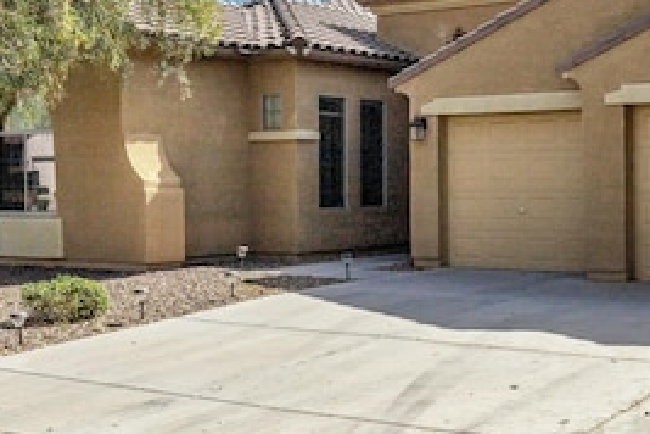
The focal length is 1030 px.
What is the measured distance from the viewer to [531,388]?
7815 mm

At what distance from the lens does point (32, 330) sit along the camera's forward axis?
1122 centimetres

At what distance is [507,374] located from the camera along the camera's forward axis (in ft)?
27.3

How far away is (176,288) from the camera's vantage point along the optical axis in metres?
13.7

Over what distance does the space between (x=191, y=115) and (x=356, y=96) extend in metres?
3.06

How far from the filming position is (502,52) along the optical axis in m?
14.9

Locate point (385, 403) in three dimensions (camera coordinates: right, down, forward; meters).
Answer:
(0.46, 1.37, 7.66)

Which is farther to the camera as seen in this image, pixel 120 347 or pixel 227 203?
pixel 227 203

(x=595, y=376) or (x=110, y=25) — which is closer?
(x=595, y=376)

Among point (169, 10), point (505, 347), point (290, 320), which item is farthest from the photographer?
point (169, 10)

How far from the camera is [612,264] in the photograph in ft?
43.7

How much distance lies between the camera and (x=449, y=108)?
50.5 ft

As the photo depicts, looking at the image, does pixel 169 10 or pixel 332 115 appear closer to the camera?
pixel 169 10

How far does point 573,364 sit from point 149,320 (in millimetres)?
5111

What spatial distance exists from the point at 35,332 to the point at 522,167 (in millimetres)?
7203

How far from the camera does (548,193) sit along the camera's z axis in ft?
47.9

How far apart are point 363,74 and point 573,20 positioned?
16.0ft

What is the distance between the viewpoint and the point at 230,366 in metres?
9.21

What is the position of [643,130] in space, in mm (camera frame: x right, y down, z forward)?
(4210, -1139, 13271)

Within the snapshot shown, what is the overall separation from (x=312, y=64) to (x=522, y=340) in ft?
28.2

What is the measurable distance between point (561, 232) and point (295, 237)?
454cm

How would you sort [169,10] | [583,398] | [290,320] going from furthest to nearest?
[169,10] → [290,320] → [583,398]

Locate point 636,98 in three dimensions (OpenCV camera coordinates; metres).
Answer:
(4.04, -1.53, 13.02)
